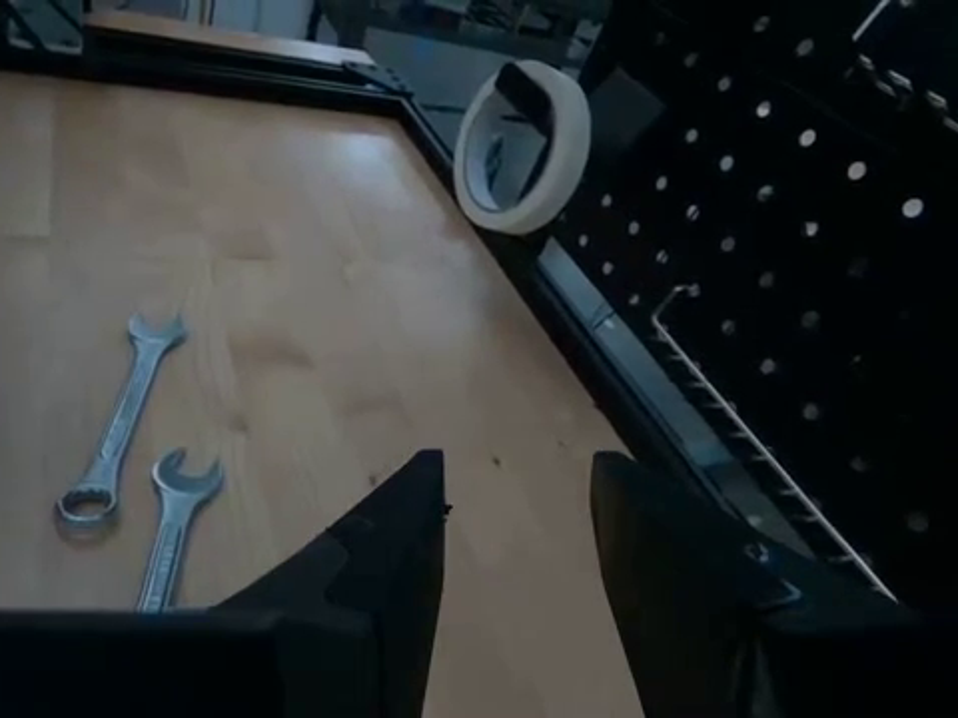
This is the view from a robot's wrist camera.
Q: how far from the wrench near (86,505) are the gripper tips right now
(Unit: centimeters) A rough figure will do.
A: It's 23 centimeters.
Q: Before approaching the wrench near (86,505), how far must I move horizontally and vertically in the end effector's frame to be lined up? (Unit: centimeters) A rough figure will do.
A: Move 16 centimeters to the left and 9 centimeters down.
